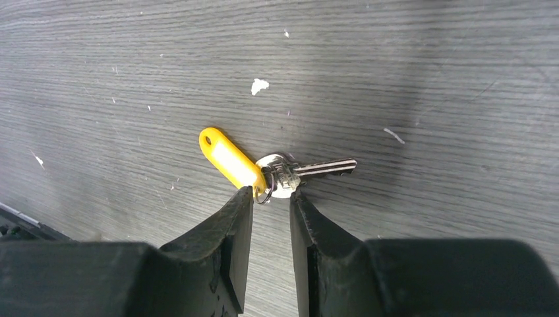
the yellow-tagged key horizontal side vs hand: left
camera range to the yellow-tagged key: 0.154 meters
